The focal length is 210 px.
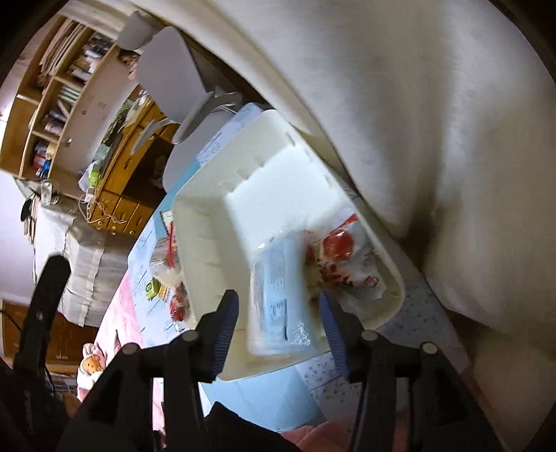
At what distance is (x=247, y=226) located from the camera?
0.35 metres

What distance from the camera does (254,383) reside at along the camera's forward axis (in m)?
0.29

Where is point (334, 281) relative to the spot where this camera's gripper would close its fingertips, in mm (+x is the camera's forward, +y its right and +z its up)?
(78, 55, -6)

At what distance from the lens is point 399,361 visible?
0.06 metres

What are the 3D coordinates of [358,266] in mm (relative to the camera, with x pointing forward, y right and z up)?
(196, 78, -26)

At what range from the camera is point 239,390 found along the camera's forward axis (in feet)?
0.98

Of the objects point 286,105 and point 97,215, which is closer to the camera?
point 286,105

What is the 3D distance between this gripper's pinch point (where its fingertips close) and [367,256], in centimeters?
11.0

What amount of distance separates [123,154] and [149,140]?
179 mm

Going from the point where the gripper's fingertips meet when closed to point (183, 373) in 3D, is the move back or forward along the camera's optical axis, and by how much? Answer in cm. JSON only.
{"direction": "back", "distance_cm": 7.6}

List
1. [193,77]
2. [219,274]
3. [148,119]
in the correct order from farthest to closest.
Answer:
[148,119] → [193,77] → [219,274]

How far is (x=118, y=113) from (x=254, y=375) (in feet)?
5.85

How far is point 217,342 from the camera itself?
0.07 metres

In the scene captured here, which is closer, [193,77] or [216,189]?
[216,189]

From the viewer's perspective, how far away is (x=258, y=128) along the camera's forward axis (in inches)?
11.67

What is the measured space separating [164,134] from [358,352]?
135.1cm

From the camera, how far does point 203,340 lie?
7.4 centimetres

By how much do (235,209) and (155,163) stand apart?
1610 mm

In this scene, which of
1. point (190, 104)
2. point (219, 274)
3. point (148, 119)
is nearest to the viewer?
point (219, 274)

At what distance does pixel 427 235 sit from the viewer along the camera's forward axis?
8.21 inches

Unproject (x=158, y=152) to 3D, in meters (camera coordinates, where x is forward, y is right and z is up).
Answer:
(1.476, -1.008, 0.731)

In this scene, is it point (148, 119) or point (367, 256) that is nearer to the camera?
point (367, 256)

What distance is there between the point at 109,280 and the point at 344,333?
6.733 feet

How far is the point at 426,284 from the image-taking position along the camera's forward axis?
8.10 inches

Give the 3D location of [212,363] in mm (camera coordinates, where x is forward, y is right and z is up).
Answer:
(65, -24, -44)

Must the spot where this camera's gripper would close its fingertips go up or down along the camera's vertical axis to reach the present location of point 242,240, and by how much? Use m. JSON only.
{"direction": "up", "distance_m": 0.035}

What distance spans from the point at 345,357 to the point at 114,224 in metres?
1.70
